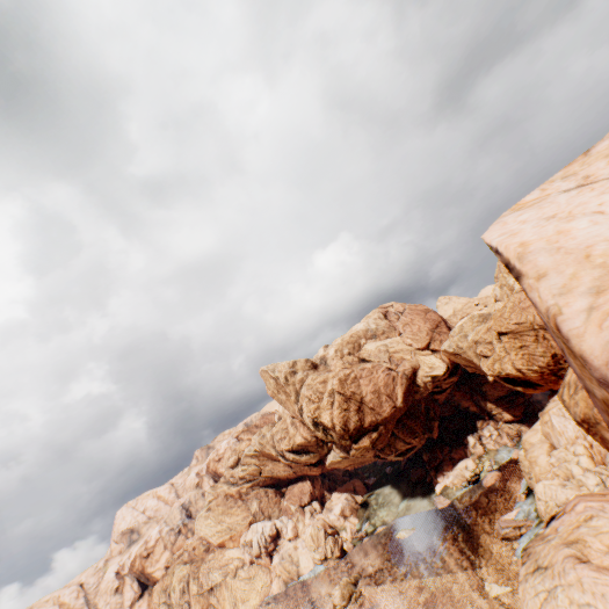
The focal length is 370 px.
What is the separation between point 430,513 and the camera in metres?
81.8

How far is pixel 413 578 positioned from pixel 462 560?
8.66 meters

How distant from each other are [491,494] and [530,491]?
509 inches

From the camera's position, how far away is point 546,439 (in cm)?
5733

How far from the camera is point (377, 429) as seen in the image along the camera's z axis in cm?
7801

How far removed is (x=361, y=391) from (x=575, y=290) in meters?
72.6

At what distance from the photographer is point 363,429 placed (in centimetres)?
7771

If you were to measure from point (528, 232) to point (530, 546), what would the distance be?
19102 mm

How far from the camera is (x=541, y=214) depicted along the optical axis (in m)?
10.4

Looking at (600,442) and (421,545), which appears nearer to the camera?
(600,442)

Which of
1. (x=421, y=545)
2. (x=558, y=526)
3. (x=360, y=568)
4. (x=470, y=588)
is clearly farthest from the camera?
(x=360, y=568)

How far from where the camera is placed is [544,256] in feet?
27.9

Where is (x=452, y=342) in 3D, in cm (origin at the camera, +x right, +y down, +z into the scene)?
(2901, 725, 7572)

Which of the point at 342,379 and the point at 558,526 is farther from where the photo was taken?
the point at 342,379

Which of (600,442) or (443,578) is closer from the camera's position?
(600,442)

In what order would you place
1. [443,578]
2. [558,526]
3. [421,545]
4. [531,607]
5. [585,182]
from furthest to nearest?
[421,545], [443,578], [558,526], [531,607], [585,182]

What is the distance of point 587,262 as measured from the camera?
7.77 metres

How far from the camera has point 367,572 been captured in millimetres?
73493

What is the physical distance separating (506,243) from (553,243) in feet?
3.86

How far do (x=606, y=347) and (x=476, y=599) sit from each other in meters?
56.4

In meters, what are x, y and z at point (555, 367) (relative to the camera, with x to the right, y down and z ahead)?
(36.44, 8.91, 57.41)

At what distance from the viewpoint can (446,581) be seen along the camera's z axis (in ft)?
183

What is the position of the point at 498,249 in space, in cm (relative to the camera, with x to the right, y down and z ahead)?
(509, -148, 1008)
